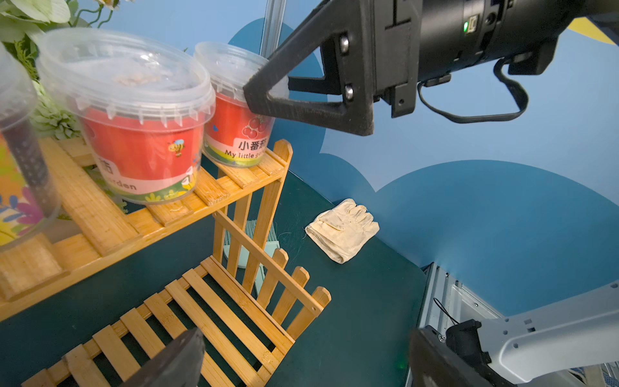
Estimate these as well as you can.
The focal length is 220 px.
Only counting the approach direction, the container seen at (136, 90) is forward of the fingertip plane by 4.5 centimeters.
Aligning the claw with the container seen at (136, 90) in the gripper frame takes 7.4 centimeters to the left and 8.9 centimeters up.
